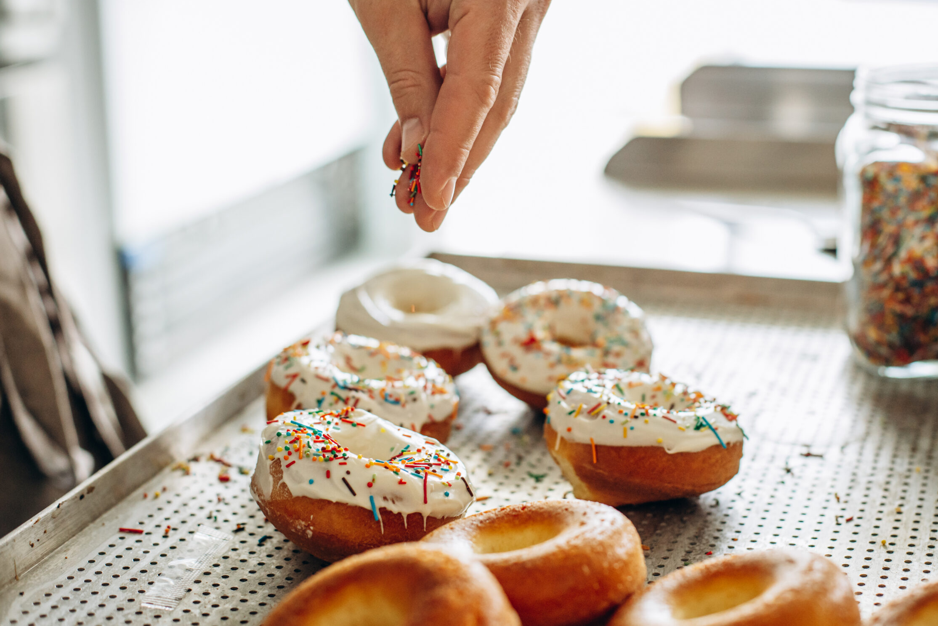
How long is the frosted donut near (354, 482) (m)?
Judging from the image, the frosted donut near (354, 482) is about 0.086 meters long.
